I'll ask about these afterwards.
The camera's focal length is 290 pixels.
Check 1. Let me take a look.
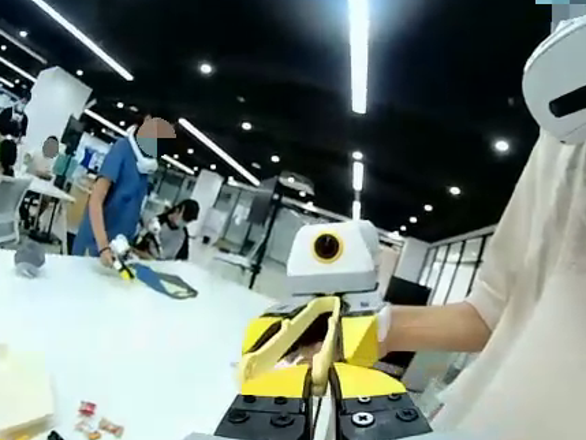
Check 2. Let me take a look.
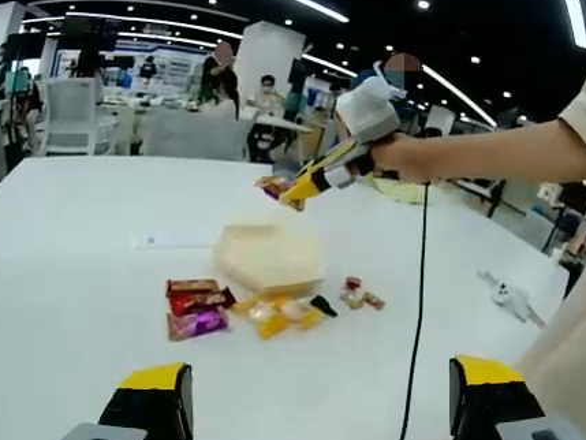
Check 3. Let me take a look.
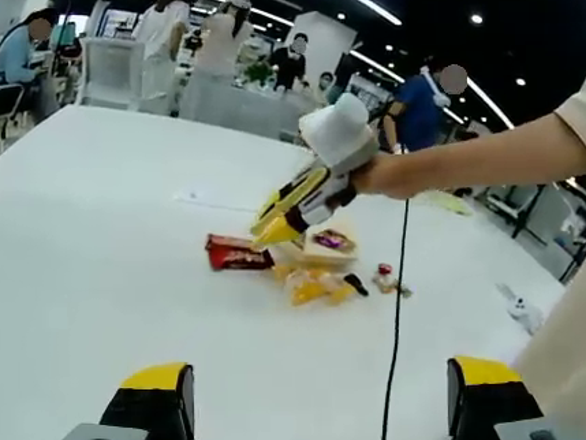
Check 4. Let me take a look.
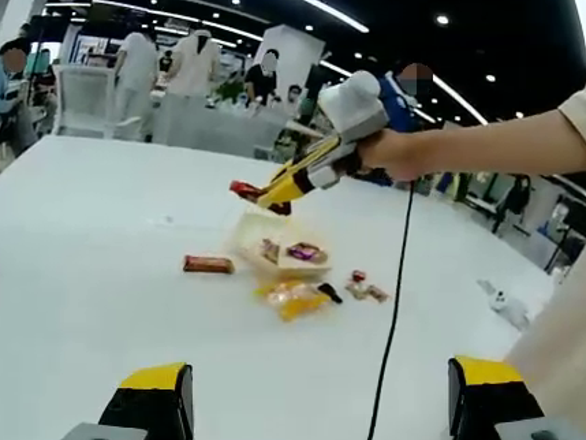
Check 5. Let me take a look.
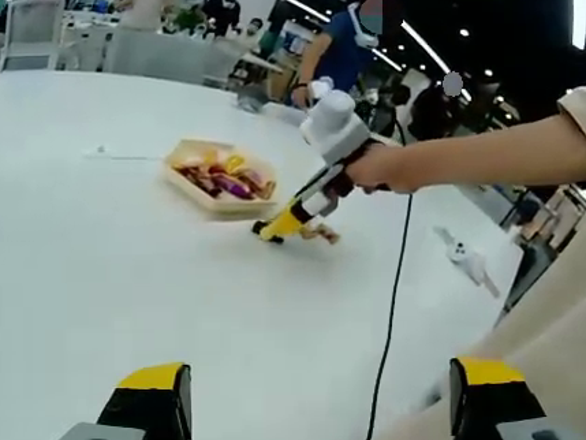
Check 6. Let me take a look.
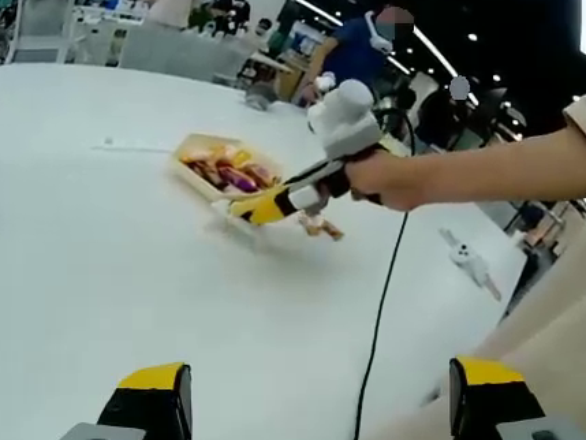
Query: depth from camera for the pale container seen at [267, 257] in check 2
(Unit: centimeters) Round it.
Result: 55 centimeters
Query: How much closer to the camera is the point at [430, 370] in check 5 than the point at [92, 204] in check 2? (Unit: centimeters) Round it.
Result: 23 centimeters
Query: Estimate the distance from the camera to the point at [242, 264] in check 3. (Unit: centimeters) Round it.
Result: 41 centimeters
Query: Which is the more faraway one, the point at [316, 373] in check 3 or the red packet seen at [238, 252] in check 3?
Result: the red packet seen at [238, 252] in check 3
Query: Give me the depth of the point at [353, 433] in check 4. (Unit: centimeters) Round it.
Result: 25 centimeters
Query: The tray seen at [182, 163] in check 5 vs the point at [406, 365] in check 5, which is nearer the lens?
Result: the point at [406, 365] in check 5
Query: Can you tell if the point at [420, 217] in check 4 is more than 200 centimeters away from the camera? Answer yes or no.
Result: no
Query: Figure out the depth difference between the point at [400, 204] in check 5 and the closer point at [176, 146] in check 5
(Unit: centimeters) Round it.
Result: 37 centimeters
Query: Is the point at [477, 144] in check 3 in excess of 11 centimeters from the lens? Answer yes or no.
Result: yes
